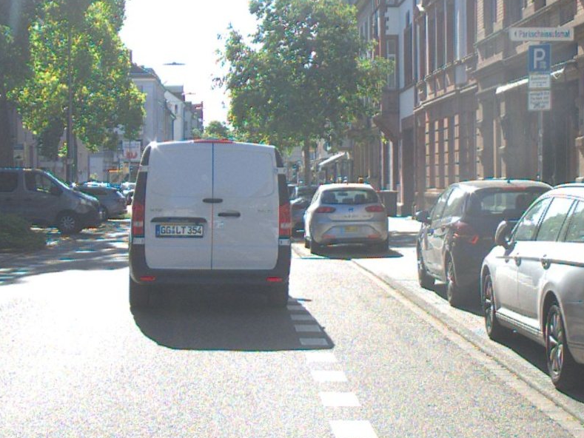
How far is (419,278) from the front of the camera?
18.2 meters

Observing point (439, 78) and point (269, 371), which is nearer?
point (269, 371)

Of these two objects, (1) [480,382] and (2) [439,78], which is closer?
(1) [480,382]

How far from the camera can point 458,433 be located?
23.8ft

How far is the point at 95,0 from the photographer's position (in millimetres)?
44359

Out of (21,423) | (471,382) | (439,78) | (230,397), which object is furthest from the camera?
(439,78)

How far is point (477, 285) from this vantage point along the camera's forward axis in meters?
14.7

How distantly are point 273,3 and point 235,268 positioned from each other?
29.2m

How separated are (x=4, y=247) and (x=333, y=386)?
64.0ft

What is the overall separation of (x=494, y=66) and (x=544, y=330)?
2253 centimetres

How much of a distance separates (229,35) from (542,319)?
3327 cm

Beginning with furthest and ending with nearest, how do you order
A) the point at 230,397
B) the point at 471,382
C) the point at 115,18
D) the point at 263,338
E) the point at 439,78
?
the point at 115,18, the point at 439,78, the point at 263,338, the point at 471,382, the point at 230,397

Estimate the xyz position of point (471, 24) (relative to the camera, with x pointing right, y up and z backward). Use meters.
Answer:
(5.49, 5.64, -36.15)

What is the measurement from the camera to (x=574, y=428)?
770cm

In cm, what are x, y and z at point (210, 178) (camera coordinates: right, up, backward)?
(-89, 43, -1316)

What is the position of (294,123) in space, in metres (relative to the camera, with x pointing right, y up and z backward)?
(0.10, 2.96, -38.52)

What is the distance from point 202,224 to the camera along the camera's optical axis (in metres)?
13.1

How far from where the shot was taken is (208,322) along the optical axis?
12692mm

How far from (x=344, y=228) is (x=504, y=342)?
1438 centimetres

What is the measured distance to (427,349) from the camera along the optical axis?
10780 mm

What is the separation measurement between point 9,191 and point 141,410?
30.4m

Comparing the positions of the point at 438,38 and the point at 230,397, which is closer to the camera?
the point at 230,397

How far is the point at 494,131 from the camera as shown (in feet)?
110
